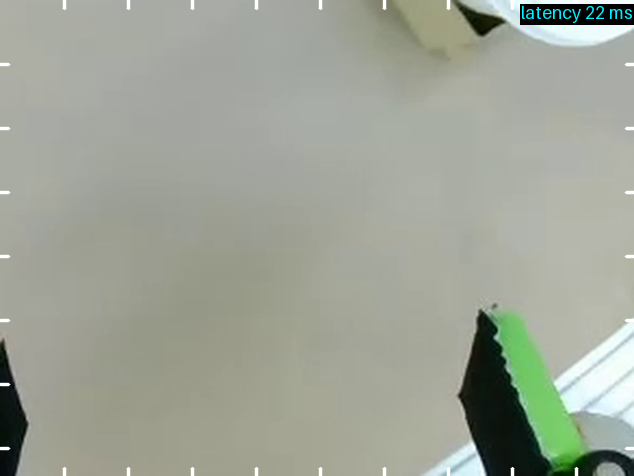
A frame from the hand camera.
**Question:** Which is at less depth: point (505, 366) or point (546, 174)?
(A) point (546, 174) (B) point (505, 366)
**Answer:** (B)

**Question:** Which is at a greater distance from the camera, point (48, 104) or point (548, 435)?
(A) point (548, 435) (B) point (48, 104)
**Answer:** (B)

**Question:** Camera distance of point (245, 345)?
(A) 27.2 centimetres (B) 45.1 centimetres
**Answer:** (B)

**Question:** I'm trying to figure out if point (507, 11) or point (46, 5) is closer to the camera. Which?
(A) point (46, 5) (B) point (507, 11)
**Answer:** (B)

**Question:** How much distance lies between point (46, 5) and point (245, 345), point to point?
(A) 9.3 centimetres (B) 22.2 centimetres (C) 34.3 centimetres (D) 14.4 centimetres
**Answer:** (B)

